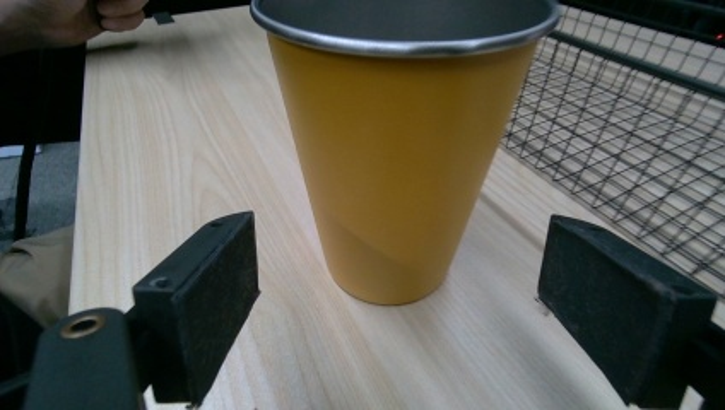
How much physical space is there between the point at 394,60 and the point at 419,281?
0.310 feet

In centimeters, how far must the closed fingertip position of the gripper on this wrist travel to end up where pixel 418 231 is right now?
1.6

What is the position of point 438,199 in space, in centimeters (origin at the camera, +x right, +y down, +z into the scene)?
(2.4, -0.2, 11.6)

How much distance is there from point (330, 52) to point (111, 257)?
16.3 cm

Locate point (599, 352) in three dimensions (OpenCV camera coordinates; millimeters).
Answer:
(48, 30, 74)

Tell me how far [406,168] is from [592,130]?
22.2cm

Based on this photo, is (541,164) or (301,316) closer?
(301,316)

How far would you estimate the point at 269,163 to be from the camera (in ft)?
0.787

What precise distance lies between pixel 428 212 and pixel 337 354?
0.224 feet

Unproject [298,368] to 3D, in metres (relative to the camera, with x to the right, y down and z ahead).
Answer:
(-0.024, 0.061, 0.140)

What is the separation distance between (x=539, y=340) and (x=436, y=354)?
0.042m

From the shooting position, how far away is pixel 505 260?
0.584 ft

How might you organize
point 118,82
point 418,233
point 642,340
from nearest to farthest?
point 642,340 < point 418,233 < point 118,82

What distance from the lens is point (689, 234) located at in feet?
0.615

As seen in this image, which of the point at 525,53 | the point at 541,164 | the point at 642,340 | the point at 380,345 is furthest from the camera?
the point at 541,164

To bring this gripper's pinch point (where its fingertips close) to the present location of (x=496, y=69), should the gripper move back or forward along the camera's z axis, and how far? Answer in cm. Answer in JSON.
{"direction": "back", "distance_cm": 2.5}

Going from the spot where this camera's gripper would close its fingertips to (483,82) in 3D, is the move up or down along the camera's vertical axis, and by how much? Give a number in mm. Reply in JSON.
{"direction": "up", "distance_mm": 38}

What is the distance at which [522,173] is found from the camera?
0.229 metres

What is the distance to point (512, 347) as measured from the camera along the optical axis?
14.5 cm

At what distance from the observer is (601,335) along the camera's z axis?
74 millimetres

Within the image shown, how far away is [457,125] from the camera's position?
9.6 centimetres

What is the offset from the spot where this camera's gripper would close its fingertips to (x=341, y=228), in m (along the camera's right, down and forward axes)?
(-0.016, 0.000, 0.019)

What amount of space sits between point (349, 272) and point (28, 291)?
28.6 cm

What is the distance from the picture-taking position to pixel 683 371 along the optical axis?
62 millimetres

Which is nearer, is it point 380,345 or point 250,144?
point 380,345

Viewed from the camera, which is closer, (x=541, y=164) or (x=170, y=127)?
(x=541, y=164)

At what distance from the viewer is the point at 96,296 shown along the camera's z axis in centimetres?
16.4
